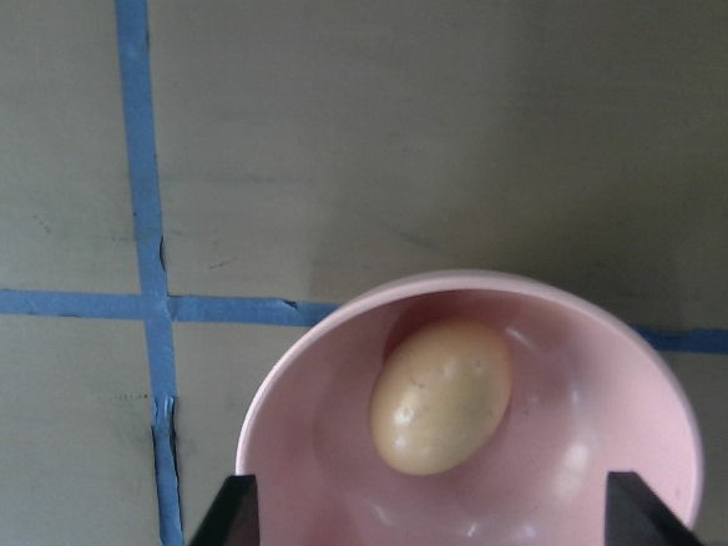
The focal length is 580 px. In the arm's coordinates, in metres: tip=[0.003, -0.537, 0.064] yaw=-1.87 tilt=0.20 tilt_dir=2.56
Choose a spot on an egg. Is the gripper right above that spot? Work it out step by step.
Egg: pixel (439, 400)
Going straight down, the gripper lands at: (426, 435)
Offset right in the picture ≈ 0.005 m
Offset up in the picture ≈ 0.012 m
Picture right, in the arm's axes = (cos(yaw), sin(yaw)) = (cos(-1.87), sin(-1.87)) = (-0.295, -0.956)
Picture up, in the arm's axes = (-sin(yaw), cos(yaw)) = (0.956, -0.295)
Move = offset right * picture right + offset up * picture up = 0.005 * (-0.295, -0.956) + 0.012 * (0.956, -0.295) = (0.010, -0.008) m
Target = tip + move = (0.003, -0.537) + (0.010, -0.008) = (0.013, -0.545) m
Distance to move = sqrt(0.010^2 + (-0.008)^2) = 0.013 m
Lined up (within 0.02 m)? 0.013 < 0.02, so yes
